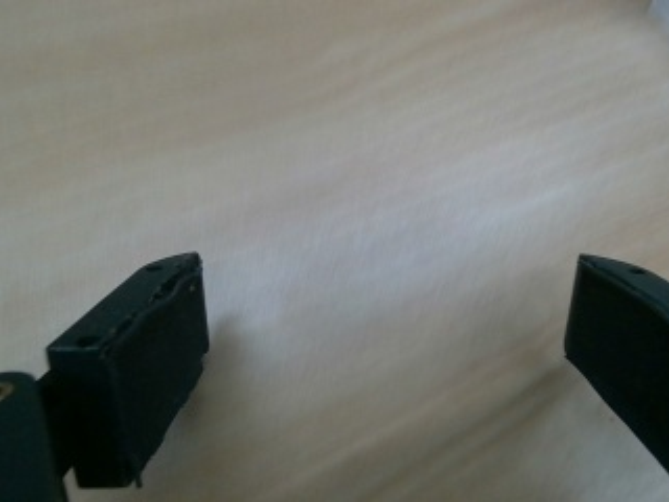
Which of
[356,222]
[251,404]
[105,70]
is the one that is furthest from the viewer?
[105,70]

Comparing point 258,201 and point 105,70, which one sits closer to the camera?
point 258,201

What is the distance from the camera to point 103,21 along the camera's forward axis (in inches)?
6.04

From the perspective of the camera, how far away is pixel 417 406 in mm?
99

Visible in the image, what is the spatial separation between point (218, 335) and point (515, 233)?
8.0cm

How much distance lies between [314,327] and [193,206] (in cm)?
4.7

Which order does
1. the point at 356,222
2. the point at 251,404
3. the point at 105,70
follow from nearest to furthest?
the point at 251,404 → the point at 356,222 → the point at 105,70

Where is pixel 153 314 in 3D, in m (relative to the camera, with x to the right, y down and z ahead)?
(-0.028, 0.010, 0.071)

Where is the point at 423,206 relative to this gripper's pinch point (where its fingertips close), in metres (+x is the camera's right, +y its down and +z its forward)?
(0.013, -0.020, 0.009)

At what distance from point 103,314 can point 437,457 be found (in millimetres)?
71

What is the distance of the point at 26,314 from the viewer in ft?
0.353

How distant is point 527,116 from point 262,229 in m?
0.088

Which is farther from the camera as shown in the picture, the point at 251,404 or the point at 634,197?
the point at 634,197

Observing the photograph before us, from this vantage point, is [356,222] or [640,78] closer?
[356,222]

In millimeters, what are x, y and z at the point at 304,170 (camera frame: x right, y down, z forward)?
(-8, -22, 127)

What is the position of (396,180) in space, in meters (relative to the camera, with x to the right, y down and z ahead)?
(0.017, -0.019, 0.126)

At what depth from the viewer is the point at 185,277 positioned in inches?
3.21

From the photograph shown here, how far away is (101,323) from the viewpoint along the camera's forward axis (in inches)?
2.59

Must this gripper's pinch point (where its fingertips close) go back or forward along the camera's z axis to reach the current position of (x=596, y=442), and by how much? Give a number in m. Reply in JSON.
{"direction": "back", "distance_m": 0.017}

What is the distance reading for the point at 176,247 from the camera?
0.381ft

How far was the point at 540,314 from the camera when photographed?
0.358 ft

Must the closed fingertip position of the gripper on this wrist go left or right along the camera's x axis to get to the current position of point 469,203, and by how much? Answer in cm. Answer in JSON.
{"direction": "right", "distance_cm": 2.5}

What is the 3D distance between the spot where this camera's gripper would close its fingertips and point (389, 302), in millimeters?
6

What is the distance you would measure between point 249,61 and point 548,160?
0.318 feet

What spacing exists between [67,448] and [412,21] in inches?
6.10

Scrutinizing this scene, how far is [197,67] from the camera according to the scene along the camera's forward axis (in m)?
0.144

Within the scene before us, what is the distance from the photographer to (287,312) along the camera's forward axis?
10.9 centimetres
